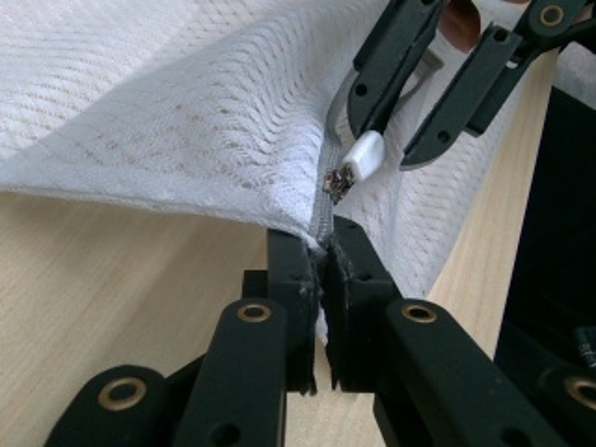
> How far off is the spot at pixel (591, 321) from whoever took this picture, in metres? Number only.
0.281
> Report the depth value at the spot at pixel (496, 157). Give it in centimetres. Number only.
22.5
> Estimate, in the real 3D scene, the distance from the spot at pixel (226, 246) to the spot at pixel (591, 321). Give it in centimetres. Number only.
26.4
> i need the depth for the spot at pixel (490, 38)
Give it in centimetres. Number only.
10.3
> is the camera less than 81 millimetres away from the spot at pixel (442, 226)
No
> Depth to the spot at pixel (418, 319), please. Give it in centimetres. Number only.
7.1
